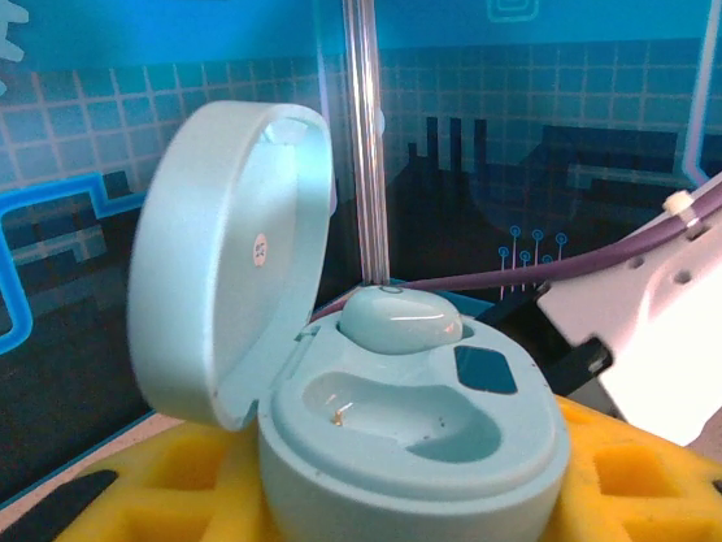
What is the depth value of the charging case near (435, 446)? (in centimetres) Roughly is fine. The estimated depth of the charging case near (435, 446) from the camera is 6 centimetres.
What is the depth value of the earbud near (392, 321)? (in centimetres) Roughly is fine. The estimated depth of the earbud near (392, 321) from the camera is 8 centimetres.
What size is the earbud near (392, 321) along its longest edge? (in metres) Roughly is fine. The length of the earbud near (392, 321) is about 0.02 metres.
